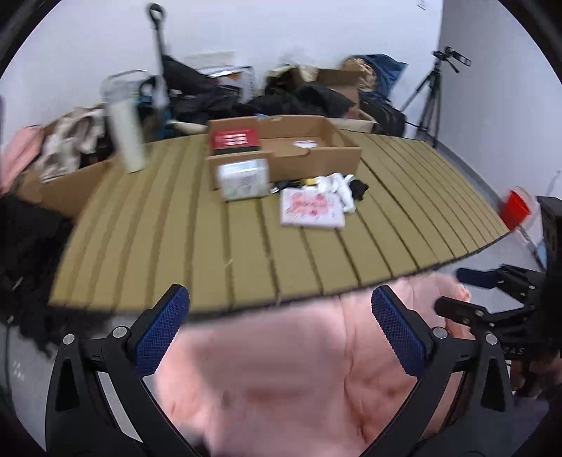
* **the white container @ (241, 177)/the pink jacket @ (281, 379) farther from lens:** white container
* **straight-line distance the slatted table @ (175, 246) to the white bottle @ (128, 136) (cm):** 31.3
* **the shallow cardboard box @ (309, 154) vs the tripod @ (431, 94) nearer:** shallow cardboard box
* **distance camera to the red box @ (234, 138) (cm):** 48.4
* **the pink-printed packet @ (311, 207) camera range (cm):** 35.4
